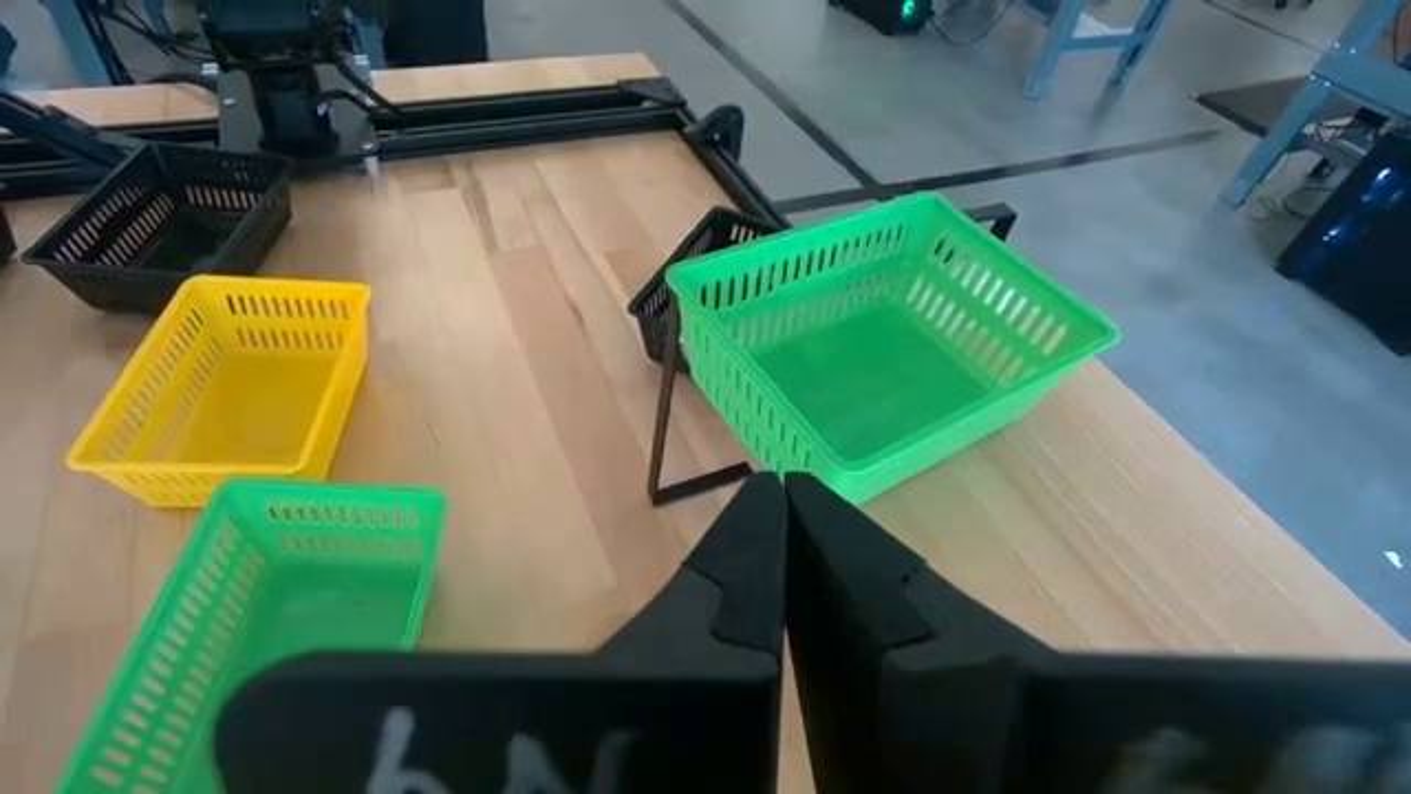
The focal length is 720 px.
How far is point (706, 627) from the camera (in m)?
0.063
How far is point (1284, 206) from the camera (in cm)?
223.7
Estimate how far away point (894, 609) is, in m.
0.066
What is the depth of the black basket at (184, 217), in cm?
53.7
